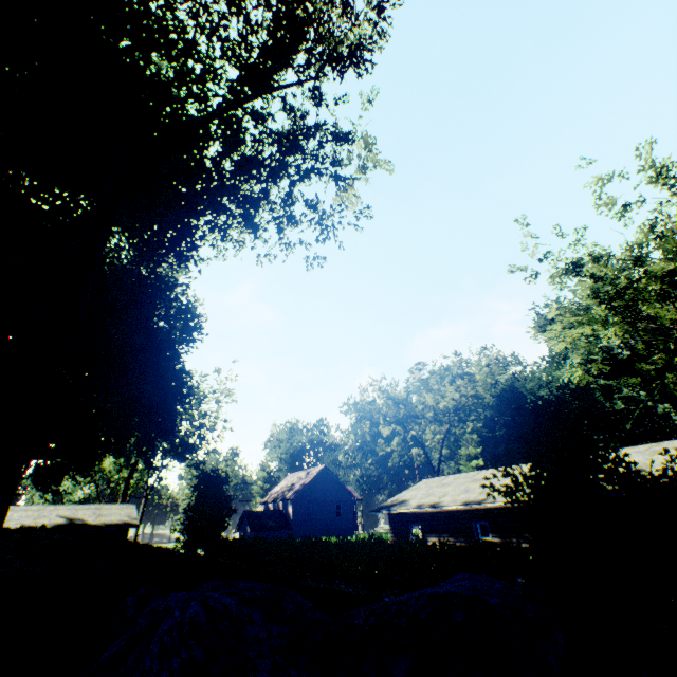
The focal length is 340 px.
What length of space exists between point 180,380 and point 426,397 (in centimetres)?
2802

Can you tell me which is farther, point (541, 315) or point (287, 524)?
point (541, 315)

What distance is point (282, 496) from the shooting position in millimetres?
48062

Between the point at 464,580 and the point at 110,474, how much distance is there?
285ft

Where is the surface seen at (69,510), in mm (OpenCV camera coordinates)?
(-26121, 16678, 32844)

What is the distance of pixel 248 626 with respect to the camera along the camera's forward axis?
12.0 feet

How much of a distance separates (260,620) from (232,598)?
43 centimetres

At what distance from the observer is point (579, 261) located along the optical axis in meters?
27.4

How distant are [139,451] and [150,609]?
104ft

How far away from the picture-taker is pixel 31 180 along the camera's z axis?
20391 mm

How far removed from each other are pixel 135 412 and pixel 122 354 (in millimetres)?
6983

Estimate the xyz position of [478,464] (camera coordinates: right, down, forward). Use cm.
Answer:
(2537, 2288, 6128)

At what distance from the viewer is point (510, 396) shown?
696 cm

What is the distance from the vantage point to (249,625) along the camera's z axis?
368 centimetres

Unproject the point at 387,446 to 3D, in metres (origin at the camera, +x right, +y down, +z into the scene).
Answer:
(6.29, 13.87, 43.31)

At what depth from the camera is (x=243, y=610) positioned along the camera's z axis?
12.6ft

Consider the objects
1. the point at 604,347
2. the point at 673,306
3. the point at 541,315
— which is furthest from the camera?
the point at 541,315

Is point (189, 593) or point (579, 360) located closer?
point (189, 593)

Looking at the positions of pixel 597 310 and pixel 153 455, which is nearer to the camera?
pixel 597 310

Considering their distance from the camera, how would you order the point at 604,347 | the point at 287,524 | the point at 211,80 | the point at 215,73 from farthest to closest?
the point at 604,347, the point at 287,524, the point at 211,80, the point at 215,73

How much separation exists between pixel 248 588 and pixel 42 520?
3770 centimetres

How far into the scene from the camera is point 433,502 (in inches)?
827

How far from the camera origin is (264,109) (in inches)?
365
